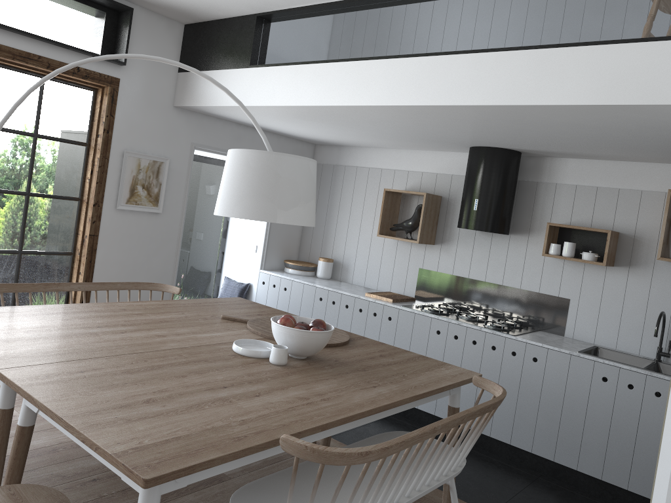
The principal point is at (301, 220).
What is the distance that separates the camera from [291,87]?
4.03 meters

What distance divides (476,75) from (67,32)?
9.80ft

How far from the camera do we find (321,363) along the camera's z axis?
2.75m

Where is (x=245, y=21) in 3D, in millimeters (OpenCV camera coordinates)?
(-435, -1508, 4396)

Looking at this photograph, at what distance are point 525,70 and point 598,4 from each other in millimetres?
438

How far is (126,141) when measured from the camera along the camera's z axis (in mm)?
4634

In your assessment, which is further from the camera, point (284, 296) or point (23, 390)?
point (284, 296)

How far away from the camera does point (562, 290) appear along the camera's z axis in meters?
4.57

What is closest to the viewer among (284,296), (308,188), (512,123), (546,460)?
(308,188)

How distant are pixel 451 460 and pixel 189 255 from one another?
409 centimetres

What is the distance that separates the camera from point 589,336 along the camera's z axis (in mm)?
4421

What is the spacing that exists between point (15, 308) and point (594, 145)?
366 centimetres

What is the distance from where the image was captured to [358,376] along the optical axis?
2.62m

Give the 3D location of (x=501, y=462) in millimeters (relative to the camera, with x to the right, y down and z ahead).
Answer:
(1435, 1732, 4149)

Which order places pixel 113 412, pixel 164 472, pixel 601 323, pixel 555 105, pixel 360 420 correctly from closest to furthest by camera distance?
pixel 164 472
pixel 113 412
pixel 360 420
pixel 555 105
pixel 601 323

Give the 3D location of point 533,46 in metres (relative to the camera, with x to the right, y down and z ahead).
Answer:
(1.17, -0.89, 2.95)

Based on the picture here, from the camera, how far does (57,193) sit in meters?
4.42

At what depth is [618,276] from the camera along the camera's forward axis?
14.2ft

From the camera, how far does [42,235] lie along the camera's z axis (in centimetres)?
437

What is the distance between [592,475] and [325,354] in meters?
2.24

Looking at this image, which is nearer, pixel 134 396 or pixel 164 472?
pixel 164 472

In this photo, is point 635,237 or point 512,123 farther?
point 635,237

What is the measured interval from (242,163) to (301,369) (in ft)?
3.17
